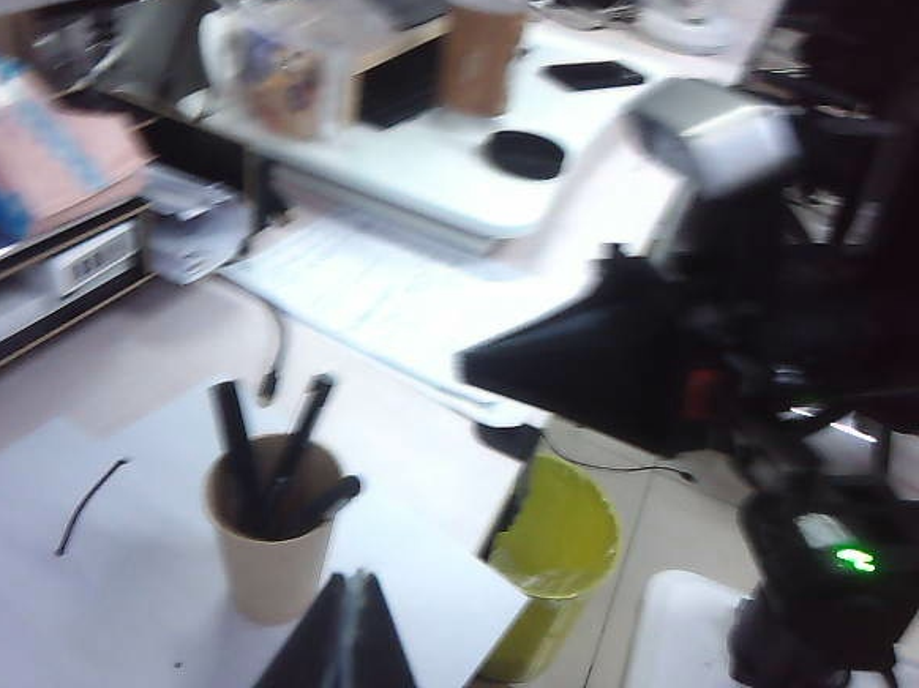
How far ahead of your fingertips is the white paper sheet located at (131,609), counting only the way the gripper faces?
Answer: Close to 21.4 cm.
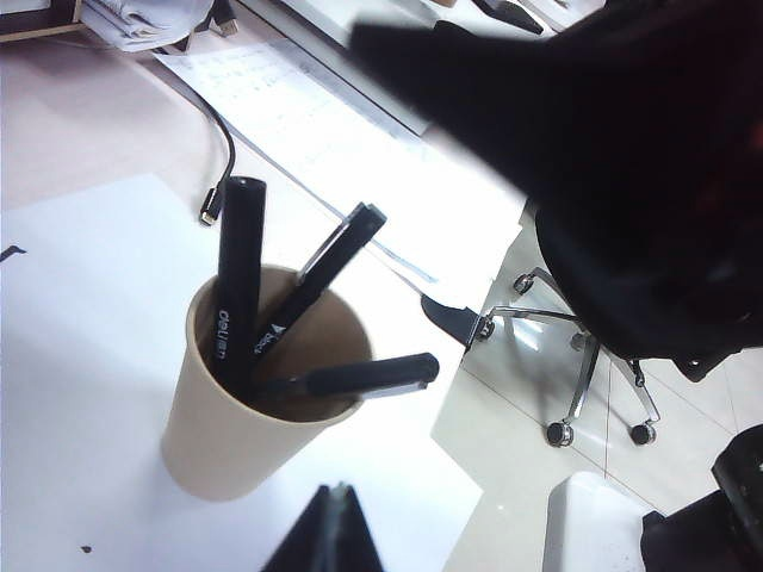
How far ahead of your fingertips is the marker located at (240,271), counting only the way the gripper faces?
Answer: Close to 11.0 cm.
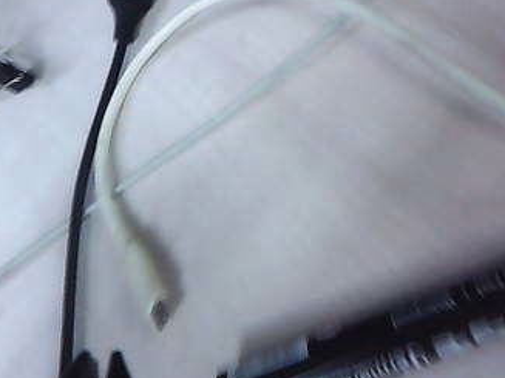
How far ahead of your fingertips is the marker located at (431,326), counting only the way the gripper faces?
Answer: Close to 6.5 cm.
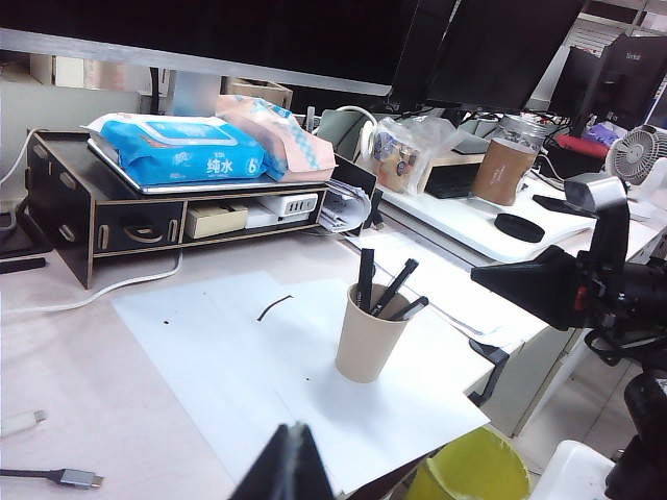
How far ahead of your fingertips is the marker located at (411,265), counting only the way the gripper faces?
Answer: Close to 38.1 cm.
